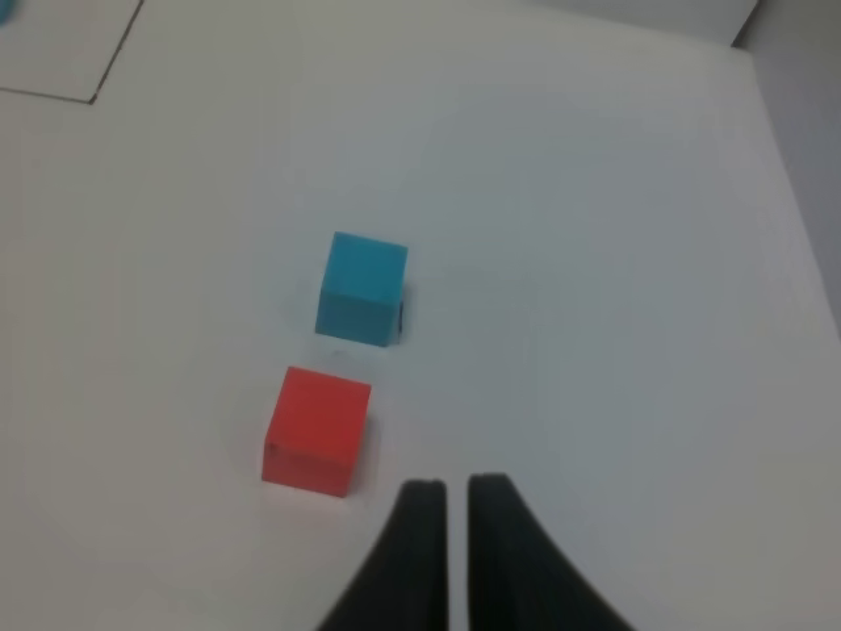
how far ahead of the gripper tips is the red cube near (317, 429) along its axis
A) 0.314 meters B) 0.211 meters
B
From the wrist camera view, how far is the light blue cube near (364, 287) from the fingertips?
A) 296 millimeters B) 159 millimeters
A
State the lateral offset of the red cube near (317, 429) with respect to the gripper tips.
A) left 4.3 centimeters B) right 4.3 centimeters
A
